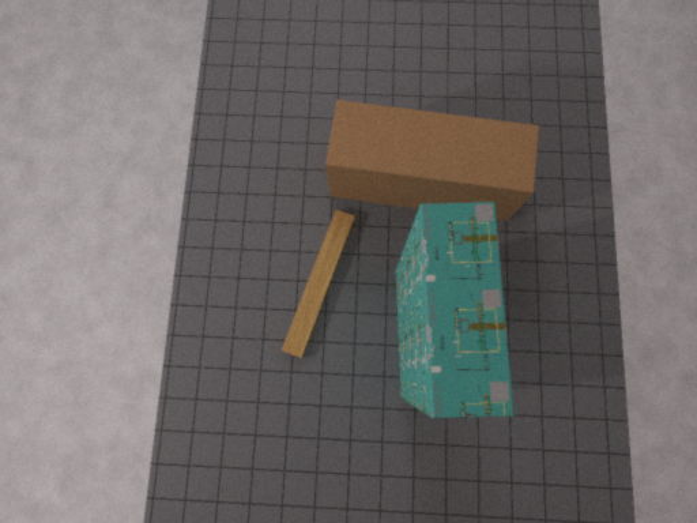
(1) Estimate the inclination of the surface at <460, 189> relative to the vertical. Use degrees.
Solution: 1
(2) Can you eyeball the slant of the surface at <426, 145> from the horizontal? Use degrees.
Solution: 0
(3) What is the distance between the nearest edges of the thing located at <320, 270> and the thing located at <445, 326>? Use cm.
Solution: 6.7
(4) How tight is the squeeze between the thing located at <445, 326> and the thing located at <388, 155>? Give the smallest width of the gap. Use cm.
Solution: 7.1
